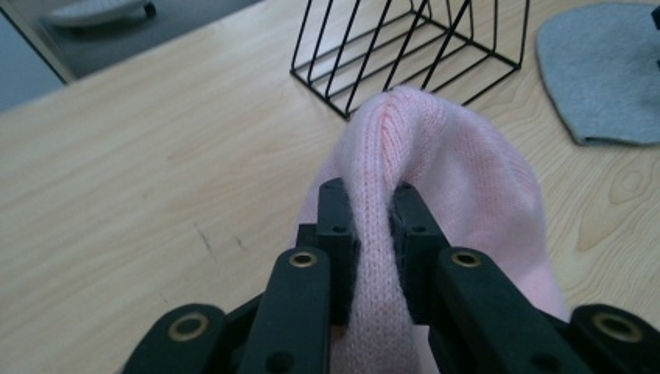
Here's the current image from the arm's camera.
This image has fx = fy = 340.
estimated depth of the spot at pixel x=228, y=251: 25 cm
estimated depth of the spot at pixel x=313, y=262: 7 cm
estimated depth of the spot at pixel x=584, y=276: 23 cm
estimated depth of the spot at pixel x=262, y=22: 44 cm
